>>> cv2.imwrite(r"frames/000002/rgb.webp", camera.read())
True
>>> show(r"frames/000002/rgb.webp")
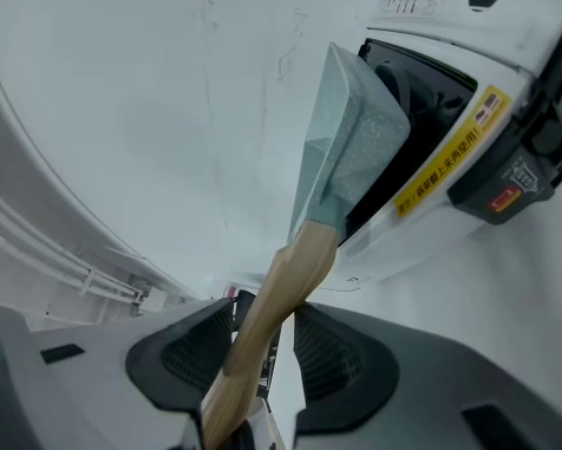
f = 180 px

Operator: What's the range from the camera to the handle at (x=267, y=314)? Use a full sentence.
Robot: The range from the camera to the handle at (x=267, y=314) is 97 mm.
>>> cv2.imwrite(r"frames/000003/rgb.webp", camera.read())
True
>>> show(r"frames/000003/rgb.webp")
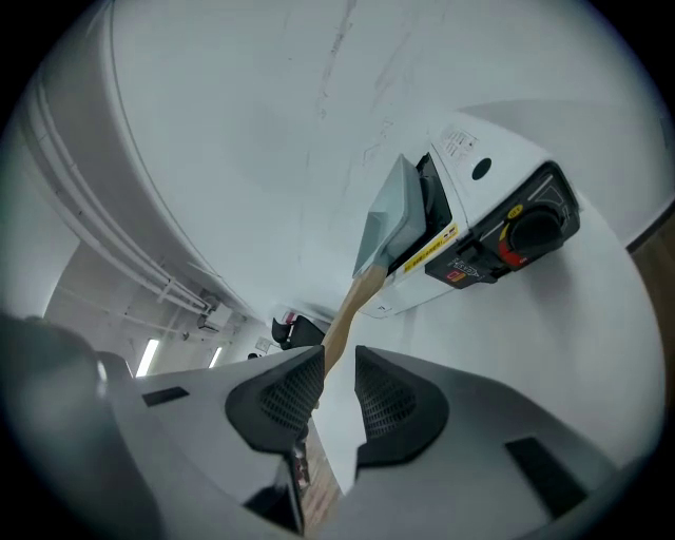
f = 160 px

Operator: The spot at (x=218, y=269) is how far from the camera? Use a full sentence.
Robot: The spot at (x=218, y=269) has a depth from the camera of 1537 mm.
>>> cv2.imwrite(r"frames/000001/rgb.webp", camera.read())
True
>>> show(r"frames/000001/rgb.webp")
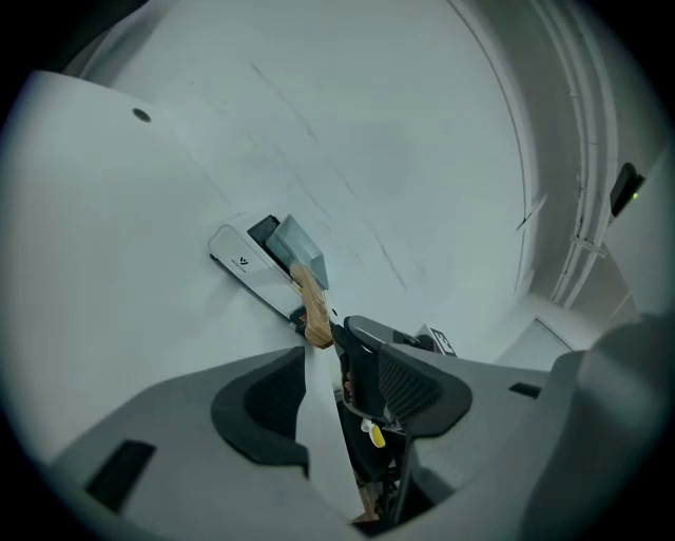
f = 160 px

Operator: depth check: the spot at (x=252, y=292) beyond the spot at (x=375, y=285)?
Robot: no
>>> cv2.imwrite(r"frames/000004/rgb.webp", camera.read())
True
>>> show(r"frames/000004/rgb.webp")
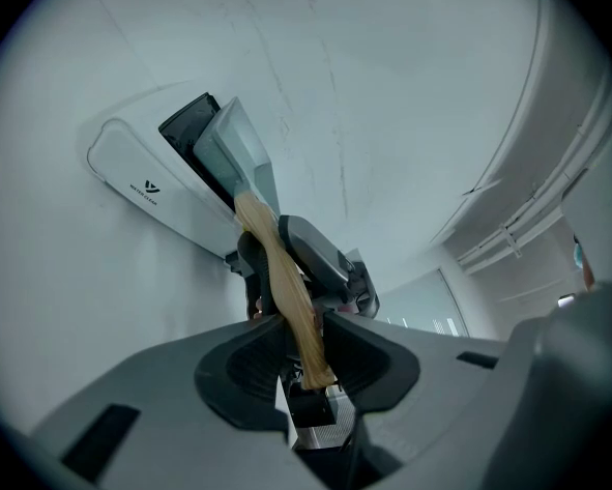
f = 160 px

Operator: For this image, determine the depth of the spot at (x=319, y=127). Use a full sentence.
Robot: The spot at (x=319, y=127) is at a depth of 334 mm.
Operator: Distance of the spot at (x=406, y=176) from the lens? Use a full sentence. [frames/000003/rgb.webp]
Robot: The distance between the lens and the spot at (x=406, y=176) is 207 mm.
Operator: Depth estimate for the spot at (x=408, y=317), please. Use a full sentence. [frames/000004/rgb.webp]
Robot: The spot at (x=408, y=317) is at a depth of 1863 mm.
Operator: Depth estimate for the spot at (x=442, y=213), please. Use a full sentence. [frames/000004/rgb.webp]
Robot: The depth of the spot at (x=442, y=213) is 1036 mm.
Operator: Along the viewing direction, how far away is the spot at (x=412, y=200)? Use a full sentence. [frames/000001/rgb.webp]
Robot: The z-distance from the camera to the spot at (x=412, y=200) is 536 mm.
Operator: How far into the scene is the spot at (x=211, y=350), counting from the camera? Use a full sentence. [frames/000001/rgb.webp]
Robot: The camera sees the spot at (x=211, y=350) at a depth of 157 mm.
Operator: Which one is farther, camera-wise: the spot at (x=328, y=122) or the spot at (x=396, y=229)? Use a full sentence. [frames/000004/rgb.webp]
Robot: Of the spot at (x=328, y=122) and the spot at (x=396, y=229), the one sitting further away is the spot at (x=396, y=229).
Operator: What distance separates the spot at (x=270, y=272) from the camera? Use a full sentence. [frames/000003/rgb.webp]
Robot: The estimated depth of the spot at (x=270, y=272) from the camera is 1063 mm.
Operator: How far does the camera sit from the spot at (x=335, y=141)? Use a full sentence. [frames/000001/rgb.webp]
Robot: The camera sees the spot at (x=335, y=141) at a depth of 402 mm.
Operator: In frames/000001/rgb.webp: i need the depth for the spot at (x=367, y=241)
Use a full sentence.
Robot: The distance between the lens and the spot at (x=367, y=241) is 574 mm.
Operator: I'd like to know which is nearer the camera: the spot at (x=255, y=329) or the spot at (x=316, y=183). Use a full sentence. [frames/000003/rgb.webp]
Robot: Of the spot at (x=255, y=329) and the spot at (x=316, y=183), the camera is closer to the spot at (x=316, y=183).
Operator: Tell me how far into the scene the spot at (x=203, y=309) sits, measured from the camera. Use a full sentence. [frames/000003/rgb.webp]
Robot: The spot at (x=203, y=309) is at a depth of 2652 mm.
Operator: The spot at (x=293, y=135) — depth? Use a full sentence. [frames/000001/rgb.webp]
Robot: The distance between the lens and the spot at (x=293, y=135) is 372 mm.
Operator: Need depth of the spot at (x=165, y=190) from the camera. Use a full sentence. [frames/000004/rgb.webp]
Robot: The distance from the camera to the spot at (x=165, y=190) comes out to 107 mm.
